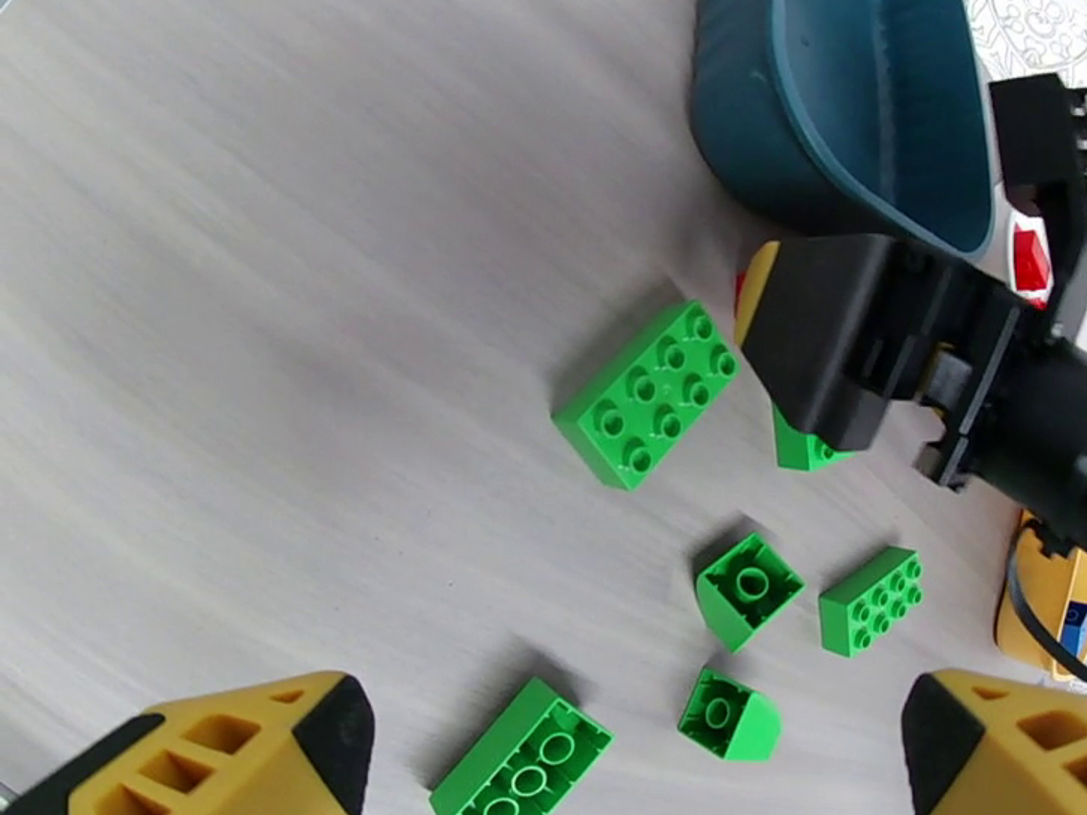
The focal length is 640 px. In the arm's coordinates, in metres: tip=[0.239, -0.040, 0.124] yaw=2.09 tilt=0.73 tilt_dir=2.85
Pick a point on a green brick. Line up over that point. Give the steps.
Green brick: at (861, 609)
Spot straight below the gripper: (418, 575)
Offset right in the image: about 0.198 m
Offset up in the image: about -0.040 m
Image right, in the arm's axes = (cos(yaw), sin(yaw)) = (cos(2.09), sin(2.09)) = (-0.496, 0.868)
Image up, in the arm's axes = (-sin(yaw), cos(yaw)) = (-0.868, -0.496)
Move = offset right * image right + offset up * image up = 0.198 * (-0.496, 0.868) + (-0.040) * (-0.868, -0.496) = (-0.063, 0.192) m
Target = tip + move = (0.239, -0.040) + (-0.063, 0.192) = (0.176, 0.152) m
Length of the move = sqrt((-0.063)^2 + 0.192^2) = 0.202 m
Lined up before moving (within 0.02 m)? 0.202 >= 0.02, so no
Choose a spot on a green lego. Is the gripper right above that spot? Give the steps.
Green lego: at (633, 413)
Spot straight below the gripper: (418, 575)
Offset right in the image: about 0.066 m
Offset up in the image: about 0.052 m
Image right, in the arm's axes = (cos(yaw), sin(yaw)) = (cos(2.09), sin(2.09)) = (-0.496, 0.868)
Image up, in the arm's axes = (-sin(yaw), cos(yaw)) = (-0.868, -0.496)
Move = offset right * image right + offset up * image up = 0.066 * (-0.496, 0.868) + 0.052 * (-0.868, -0.496) = (-0.078, 0.031) m
Target = tip + move = (0.239, -0.040) + (-0.078, 0.031) = (0.161, -0.009) m
Length of the move = sqrt((-0.078)^2 + 0.031^2) = 0.084 m
Lined up (within 0.02 m)? 0.084 >= 0.02, so no
